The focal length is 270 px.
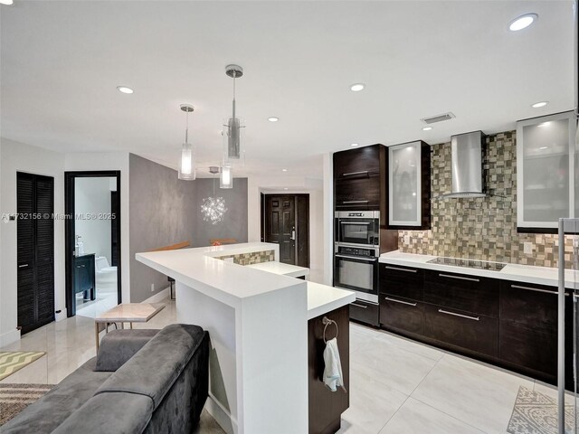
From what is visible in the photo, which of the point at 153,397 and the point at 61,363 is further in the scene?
the point at 61,363

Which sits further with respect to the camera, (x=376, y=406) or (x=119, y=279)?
(x=119, y=279)

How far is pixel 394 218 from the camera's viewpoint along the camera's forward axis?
3.74m

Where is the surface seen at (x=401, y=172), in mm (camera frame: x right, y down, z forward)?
(1535, -615, 3693)

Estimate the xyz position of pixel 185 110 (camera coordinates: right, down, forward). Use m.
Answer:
(-0.96, -0.97, 2.46)

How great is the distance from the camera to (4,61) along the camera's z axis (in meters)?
1.66

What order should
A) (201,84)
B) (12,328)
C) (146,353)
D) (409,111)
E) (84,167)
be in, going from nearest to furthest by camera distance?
(146,353)
(201,84)
(409,111)
(12,328)
(84,167)

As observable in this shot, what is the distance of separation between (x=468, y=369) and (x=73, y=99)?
4418 mm

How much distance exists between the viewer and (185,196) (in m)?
6.32

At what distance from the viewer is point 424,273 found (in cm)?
321

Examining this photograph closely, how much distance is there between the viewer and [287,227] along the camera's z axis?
25.0 feet

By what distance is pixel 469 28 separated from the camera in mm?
1399

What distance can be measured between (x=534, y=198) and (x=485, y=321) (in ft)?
4.45

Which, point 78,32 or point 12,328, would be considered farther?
point 12,328

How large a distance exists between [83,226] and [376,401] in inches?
196

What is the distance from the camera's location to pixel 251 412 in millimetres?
1252

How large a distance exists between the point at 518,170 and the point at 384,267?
5.89 feet

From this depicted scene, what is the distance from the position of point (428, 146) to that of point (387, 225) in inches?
48.2

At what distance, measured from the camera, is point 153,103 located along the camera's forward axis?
7.57ft

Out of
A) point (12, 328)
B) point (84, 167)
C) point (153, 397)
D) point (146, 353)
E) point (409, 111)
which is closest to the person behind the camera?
point (153, 397)

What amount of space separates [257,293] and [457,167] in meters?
3.10

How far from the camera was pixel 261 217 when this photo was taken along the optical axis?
758 centimetres

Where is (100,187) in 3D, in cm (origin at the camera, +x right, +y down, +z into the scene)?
(-340, -53, 484)
